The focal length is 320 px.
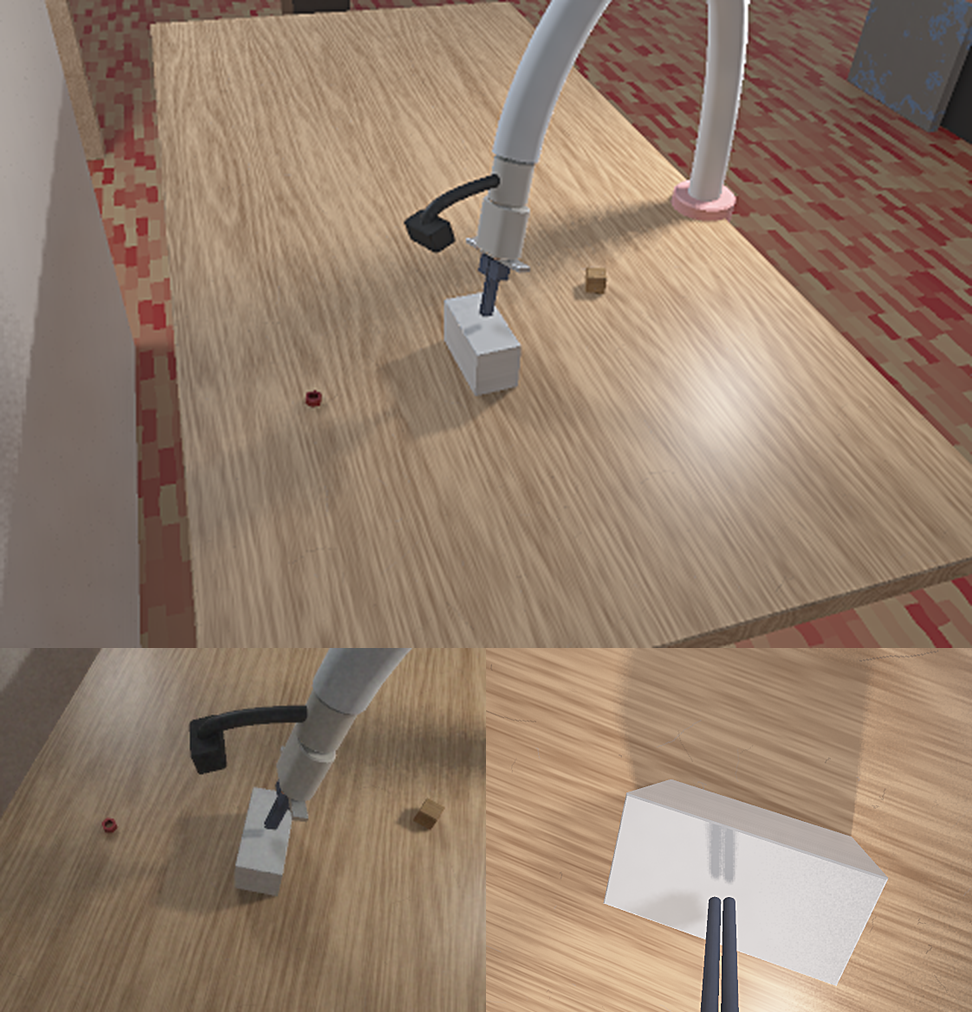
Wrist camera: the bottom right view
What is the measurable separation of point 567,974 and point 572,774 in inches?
5.56

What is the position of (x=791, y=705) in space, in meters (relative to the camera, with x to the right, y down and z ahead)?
(0.031, -0.063, 0.160)

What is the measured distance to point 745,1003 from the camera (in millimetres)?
208

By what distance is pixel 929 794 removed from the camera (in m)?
0.162

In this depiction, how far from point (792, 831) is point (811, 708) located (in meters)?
0.065

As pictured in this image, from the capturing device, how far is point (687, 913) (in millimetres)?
131

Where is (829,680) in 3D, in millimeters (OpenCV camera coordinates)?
(49, -73, 155)

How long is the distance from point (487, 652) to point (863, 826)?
0.747ft

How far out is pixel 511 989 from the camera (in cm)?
23.3

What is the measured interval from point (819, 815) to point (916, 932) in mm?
87

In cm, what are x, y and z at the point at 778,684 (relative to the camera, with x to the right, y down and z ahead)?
(2.5, -7.3, 15.8)

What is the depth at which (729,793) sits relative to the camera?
0.175 m

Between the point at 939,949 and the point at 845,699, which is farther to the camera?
the point at 939,949

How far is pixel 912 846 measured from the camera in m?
0.170

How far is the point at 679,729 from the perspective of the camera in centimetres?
17.0

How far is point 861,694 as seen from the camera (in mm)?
155

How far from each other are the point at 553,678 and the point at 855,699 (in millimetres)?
160

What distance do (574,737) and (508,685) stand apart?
0.046 metres

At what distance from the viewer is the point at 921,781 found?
0.161 m
